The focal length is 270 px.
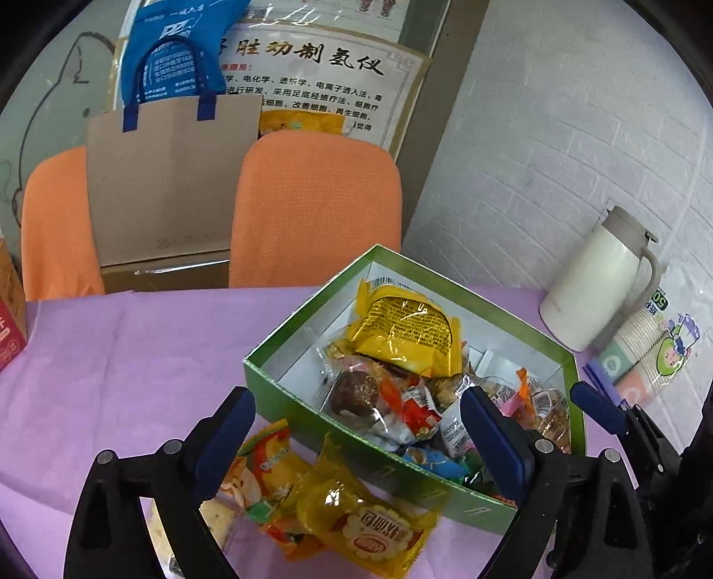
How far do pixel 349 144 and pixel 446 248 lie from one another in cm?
48.3

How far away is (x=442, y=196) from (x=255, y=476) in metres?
0.911

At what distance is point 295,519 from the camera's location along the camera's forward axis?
11.6cm

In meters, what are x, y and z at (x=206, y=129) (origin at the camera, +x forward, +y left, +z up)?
(0.407, 0.313, 0.379)

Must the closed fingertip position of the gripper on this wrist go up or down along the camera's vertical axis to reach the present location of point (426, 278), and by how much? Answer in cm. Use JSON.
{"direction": "up", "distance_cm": 7.3}

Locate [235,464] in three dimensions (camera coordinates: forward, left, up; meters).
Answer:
(0.143, 0.078, -0.096)

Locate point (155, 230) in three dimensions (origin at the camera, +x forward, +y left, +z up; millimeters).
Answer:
(484, 465, 191)

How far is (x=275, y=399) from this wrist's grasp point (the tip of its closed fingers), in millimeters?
65

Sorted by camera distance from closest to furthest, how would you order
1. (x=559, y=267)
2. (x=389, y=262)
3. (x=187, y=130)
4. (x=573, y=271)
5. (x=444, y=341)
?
1. (x=444, y=341)
2. (x=389, y=262)
3. (x=573, y=271)
4. (x=187, y=130)
5. (x=559, y=267)

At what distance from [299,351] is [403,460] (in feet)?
0.465

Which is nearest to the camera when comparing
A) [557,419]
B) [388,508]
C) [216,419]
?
[216,419]

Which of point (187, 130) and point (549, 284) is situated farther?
point (549, 284)

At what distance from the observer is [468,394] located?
10.3 centimetres

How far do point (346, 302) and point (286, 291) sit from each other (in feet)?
0.243

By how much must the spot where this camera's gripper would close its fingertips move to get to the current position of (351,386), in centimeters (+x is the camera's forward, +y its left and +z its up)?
(4.7, 0.4, -1.4)

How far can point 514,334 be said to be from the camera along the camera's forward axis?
279mm

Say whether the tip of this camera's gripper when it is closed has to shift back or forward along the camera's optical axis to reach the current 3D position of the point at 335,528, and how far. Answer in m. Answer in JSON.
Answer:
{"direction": "back", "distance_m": 0.020}

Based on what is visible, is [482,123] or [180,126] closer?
[180,126]

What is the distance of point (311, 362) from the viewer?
0.826 feet

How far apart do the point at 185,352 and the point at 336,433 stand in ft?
0.555

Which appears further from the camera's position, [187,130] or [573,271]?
[187,130]

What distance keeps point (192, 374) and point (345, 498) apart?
16.9cm

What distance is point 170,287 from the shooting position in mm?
560

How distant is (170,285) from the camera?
0.557m

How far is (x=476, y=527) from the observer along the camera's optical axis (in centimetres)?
16.0

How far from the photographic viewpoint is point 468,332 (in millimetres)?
309

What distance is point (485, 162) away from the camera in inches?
24.96
